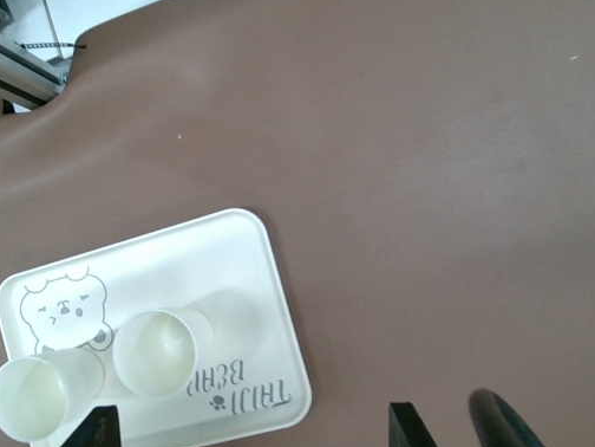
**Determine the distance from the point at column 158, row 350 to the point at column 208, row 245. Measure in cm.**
11.5

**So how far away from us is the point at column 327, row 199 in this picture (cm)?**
45.3

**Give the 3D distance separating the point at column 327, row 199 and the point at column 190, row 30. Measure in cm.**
22.6

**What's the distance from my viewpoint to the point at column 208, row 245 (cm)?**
46.1

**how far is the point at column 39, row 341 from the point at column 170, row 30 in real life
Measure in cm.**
35.9

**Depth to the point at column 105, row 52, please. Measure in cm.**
48.4

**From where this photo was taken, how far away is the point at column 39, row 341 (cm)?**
47.7

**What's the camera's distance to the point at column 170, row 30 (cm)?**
47.8

